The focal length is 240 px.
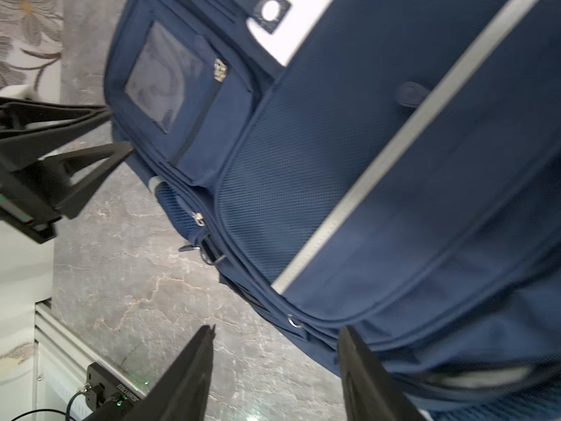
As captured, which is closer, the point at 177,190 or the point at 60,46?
the point at 177,190

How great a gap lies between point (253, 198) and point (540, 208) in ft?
0.541

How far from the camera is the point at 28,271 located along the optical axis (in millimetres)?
482

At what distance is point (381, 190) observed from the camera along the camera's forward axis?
0.149 metres

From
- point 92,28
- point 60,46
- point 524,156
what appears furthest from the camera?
point 60,46

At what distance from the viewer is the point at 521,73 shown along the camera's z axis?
0.120 metres

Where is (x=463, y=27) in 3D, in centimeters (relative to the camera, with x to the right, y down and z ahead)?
(9.8, -9.2, 13.1)

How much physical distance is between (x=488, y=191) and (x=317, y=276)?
0.347ft

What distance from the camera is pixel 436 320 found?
0.488 feet

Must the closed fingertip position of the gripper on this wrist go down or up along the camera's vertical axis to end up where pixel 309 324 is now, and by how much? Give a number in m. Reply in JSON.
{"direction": "down", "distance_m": 0.031}

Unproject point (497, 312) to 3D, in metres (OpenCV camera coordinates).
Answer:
(0.117, 0.051, 0.135)

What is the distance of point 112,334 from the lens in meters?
0.379

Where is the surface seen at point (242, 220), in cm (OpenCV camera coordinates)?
(-3.1, 0.7, 19.4)

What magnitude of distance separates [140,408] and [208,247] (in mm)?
181

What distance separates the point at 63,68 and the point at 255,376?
1.851ft

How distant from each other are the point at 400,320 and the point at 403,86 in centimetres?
13.6

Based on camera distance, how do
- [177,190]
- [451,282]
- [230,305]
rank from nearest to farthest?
[451,282]
[177,190]
[230,305]

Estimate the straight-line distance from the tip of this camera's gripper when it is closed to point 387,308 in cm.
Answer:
9.7

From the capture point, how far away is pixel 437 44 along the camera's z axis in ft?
0.450

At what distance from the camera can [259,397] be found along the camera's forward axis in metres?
0.259

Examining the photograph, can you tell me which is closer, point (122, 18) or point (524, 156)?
point (524, 156)

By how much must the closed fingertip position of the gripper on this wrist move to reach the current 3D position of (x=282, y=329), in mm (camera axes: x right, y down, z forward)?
(6, 47, 112)

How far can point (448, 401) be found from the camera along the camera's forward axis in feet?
0.481

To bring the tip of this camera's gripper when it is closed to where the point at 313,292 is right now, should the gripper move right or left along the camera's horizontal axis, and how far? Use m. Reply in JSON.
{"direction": "right", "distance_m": 0.027}

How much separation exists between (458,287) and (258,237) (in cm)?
12.9

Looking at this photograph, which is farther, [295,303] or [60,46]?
[60,46]

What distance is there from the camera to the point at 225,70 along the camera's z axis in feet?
0.637
